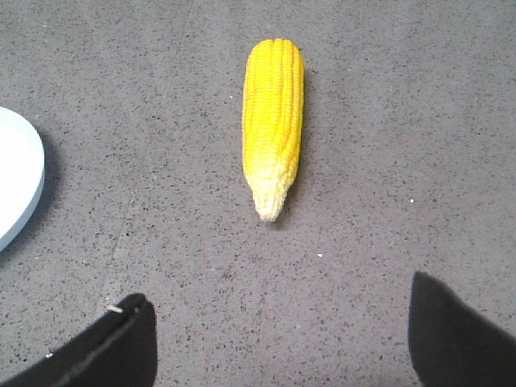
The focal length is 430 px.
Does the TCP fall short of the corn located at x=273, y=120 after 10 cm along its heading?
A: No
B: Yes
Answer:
B
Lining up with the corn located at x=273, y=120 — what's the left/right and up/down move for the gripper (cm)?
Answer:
left: 0.7 cm, up: 1.3 cm
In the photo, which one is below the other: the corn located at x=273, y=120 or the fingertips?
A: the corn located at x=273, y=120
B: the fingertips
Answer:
B
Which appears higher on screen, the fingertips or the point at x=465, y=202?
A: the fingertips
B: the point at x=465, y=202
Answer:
B
